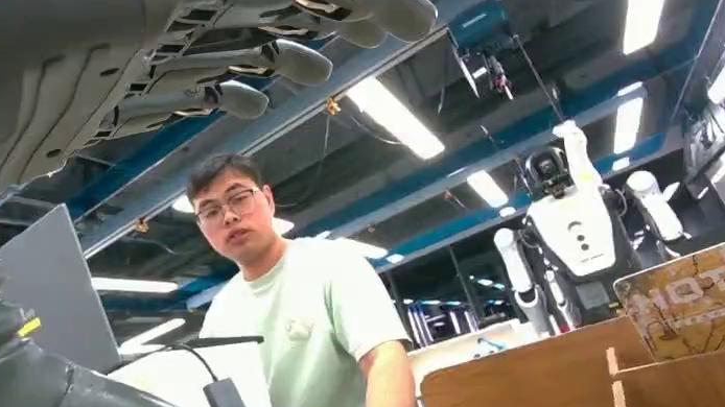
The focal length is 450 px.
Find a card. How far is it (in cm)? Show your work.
Pixel: (699, 296)
Edge pixels: (685, 256), (717, 346)
Size in pixels = sqrt((717 - 685)^2 + (346 - 256)^2) = 96 px
Real size: about 3.4 cm
Distance = focal length * real size / size in pixels = 450 * 3.4 / 96 = 15.9 cm
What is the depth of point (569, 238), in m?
1.789
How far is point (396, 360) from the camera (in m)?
0.774
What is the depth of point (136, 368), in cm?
61.5
